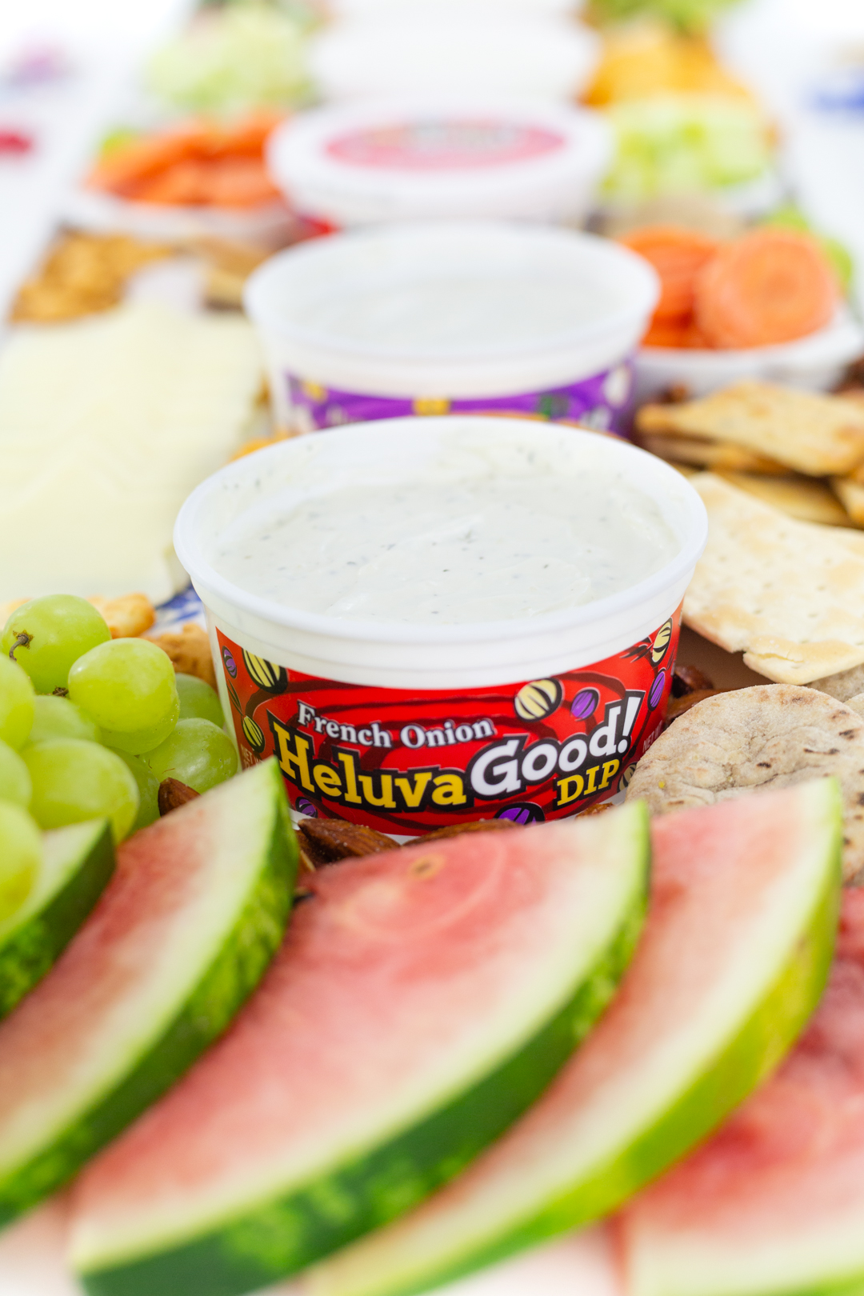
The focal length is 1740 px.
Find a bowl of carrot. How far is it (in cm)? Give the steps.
Position in the image: (188, 183)
Endpoints: (74, 194), (268, 178)
Apparent size = √((268 - 74)² + (194 - 178)²) = 195 px
True size ≈ 7.5 cm
Distance = focal length · true size / apparent size = 1740 · 7.5 / 195 = 66.9 cm
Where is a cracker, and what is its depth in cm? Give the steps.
Position in the image: (707, 454)
Endpoints: (636, 439), (788, 470)
Apparent size = √((788 - 636)² + (470 - 439)²) = 155 px
True size ≈ 4.3 cm
Distance = focal length · true size / apparent size = 1740 · 4.3 / 155 = 48.3 cm
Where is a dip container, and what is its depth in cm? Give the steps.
Position in the image: (439, 678)
Endpoints: (206, 612), (669, 670)
Apparent size = √((669 - 206)² + (670 - 612)²) = 467 px
True size ≈ 10.1 cm
Distance = focal length · true size / apparent size = 1740 · 10.1 / 467 = 37.6 cm
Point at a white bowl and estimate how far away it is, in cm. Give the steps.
Position in the image: (182, 219)
Endpoints: (62, 211), (298, 227)
Apparent size = √((298 - 62)² + (227 - 211)²) = 237 px
True size ≈ 8.9 cm
Distance = focal length · true size / apparent size = 1740 · 8.9 / 237 = 65.3 cm
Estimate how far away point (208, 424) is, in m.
0.520
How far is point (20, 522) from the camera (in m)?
0.470
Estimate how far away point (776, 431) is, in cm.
48.5
